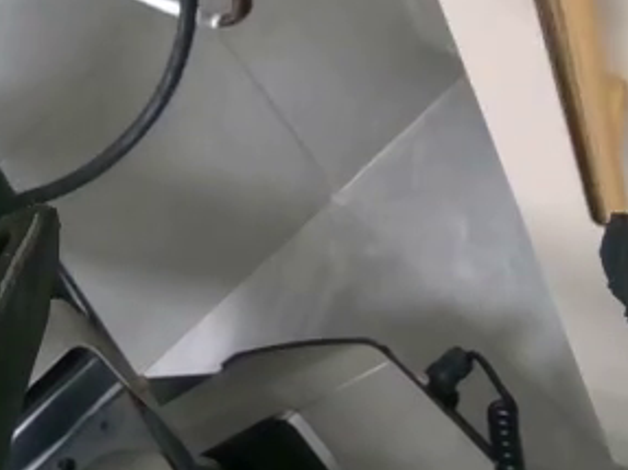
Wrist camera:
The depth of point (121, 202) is 0.86 meters.
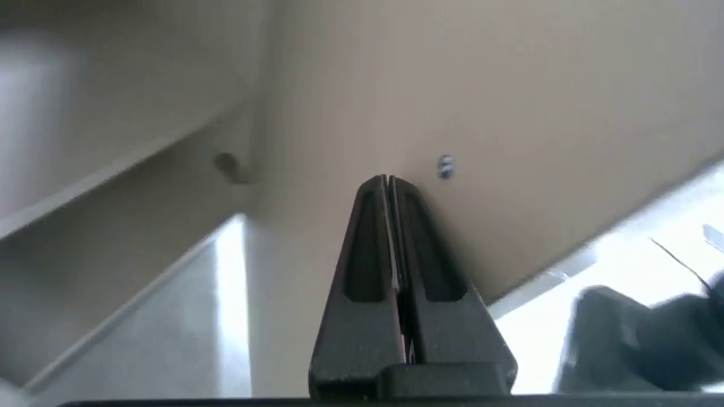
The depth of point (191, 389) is 0.63 meters.
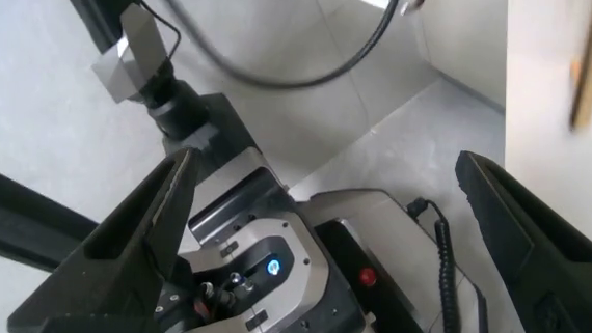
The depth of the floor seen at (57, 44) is 0.56 meters.
